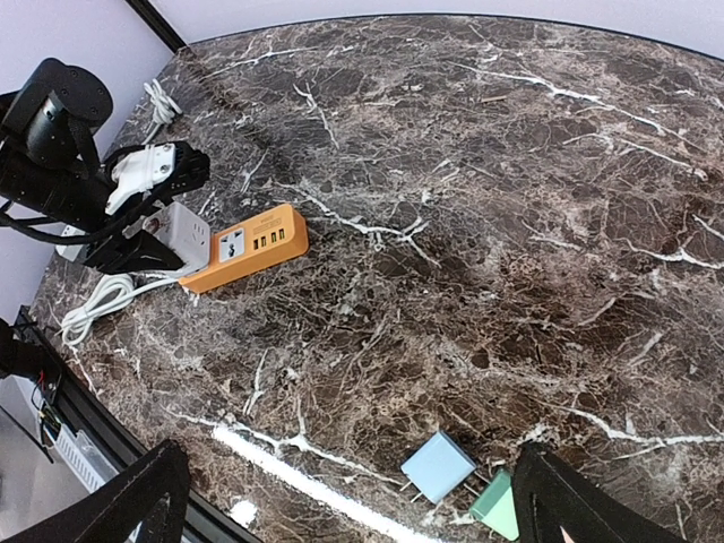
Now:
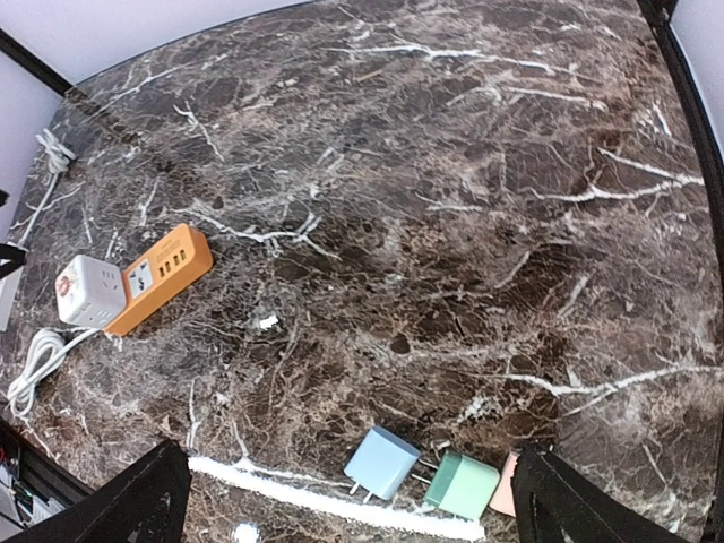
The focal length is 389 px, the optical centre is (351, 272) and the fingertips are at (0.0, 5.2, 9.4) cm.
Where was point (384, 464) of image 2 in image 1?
[440, 468]
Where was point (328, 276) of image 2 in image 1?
[425, 280]
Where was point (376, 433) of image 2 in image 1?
[441, 438]
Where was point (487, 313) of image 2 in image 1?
[566, 347]
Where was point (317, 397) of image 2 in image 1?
[389, 392]
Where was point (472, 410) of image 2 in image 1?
[532, 435]
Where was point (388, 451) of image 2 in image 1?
[447, 457]
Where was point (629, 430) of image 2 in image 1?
[667, 486]
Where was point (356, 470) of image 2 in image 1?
[412, 469]
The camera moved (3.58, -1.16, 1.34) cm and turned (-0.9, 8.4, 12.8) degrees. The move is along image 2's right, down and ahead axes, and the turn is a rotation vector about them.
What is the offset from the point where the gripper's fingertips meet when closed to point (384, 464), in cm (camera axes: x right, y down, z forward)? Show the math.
Same point in image 1: (440, 468)
Lens distortion: too large to triangulate
Estimated depth ~ 25.9 cm
Right of the camera ~ 2.4 cm
Down from the camera ~ 14.0 cm
From the fingertips = (right, down, depth) - fingertips = (2.4, 14.0, 25.9) - (0.0, 5.2, 9.4) = (2.4, 8.8, 16.5) cm
Is that point where the fingertips would close? no
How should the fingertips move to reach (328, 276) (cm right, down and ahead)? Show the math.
Same point in image 1: (425, 280)
Lens distortion: small
Without the rotation = (425, 280) rotated by (0.9, -8.4, -12.8) degrees = (367, 264)
Shift in x = 367 - 328 = 39 px
Pixels from centre = 367 - 351 = 16 px
Depth = (focal length * move right - pixels from centre * move ahead) / shift = (389 * 3.58 - 16 * 1.34) / 39 = (1392.62 - 21.44) / 39 = 1371.18 / 39 = 35.2 cm
Right of the camera = (x - centre x) * depth / focal length = (328 - 351) * 35.2 / 389 = -2.1 cm
Down from the camera = (y - centre y) * depth / focal length = (276 - 272) * 35.2 / 389 = 0.4 cm
From the fingertips = (right, down, depth) - fingertips = (-2.1, 0.4, 35.2) - (0.0, 5.2, 9.4) = (-2.1, -4.8, 25.8) cm
Is that point where the fingertips would close? no
